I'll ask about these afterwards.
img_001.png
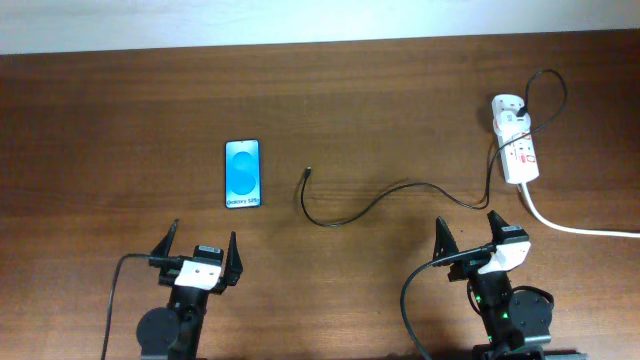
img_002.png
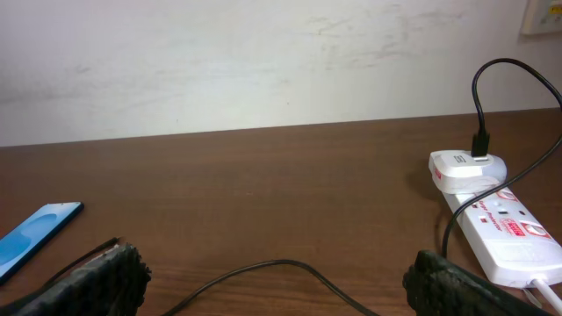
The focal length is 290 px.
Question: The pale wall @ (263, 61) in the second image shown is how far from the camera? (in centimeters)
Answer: Somewhere near 57.8 cm.

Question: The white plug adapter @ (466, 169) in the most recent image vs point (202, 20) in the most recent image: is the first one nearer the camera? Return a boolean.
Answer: true

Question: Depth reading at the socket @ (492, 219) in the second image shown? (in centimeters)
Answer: 28.7 cm from the camera.

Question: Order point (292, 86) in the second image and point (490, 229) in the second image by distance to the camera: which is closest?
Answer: Point (490, 229) in the second image is nearer the lens.

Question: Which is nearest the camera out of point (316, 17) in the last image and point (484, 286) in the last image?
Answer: The closer one is point (484, 286) in the last image.

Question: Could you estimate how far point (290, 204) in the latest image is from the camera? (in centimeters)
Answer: 39.5 cm.

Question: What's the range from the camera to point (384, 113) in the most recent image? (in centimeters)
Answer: Roughly 59.8 cm.

